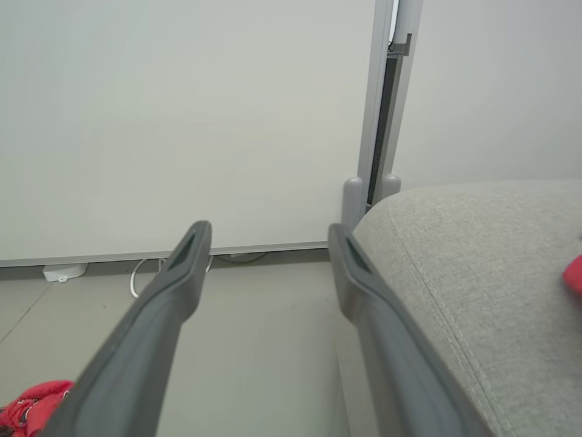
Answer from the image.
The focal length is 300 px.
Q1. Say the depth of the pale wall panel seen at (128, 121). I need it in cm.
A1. roughly 52.7cm

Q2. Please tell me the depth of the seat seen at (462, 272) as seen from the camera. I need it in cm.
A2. roughly 23.4cm

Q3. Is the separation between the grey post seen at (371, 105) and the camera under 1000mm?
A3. yes

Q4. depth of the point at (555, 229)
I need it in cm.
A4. roughly 25.4cm

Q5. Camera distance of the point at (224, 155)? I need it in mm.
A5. roughly 581mm

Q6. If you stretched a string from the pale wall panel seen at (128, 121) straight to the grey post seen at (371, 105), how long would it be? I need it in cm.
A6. roughly 45.2cm

